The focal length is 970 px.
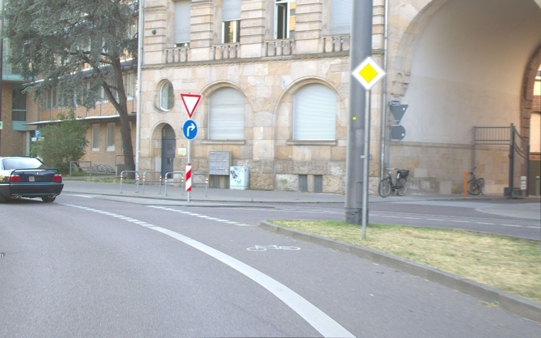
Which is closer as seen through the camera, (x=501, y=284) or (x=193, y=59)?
(x=501, y=284)

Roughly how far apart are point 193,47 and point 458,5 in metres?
12.2

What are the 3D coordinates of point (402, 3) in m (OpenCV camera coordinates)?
(5.04, -6.06, 36.43)

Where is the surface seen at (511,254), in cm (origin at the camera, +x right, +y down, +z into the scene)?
(397, 144, 1583)

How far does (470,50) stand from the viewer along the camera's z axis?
40355 millimetres

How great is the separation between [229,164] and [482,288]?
105ft

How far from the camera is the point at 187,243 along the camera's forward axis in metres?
16.4

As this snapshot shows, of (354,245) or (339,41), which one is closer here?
(354,245)

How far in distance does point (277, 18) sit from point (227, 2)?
10.0ft

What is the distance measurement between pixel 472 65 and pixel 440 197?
6958 millimetres

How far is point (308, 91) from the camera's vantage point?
39625mm

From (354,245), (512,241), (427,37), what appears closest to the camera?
(354,245)

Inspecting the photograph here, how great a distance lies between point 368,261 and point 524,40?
31.9 meters

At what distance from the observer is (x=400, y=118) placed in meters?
36.8

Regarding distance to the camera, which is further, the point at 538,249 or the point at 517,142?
the point at 517,142

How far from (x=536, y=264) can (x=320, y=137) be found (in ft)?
83.7

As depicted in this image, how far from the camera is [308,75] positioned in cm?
3901

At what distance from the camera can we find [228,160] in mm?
41609

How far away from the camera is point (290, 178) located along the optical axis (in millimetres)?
39685

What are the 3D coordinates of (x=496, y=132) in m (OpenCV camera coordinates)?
(10.14, -1.47, 42.94)

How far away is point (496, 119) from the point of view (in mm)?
42945

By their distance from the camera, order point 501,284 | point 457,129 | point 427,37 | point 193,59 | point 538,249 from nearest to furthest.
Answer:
point 501,284 < point 538,249 < point 427,37 < point 457,129 < point 193,59

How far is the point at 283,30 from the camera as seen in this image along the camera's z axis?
4070cm
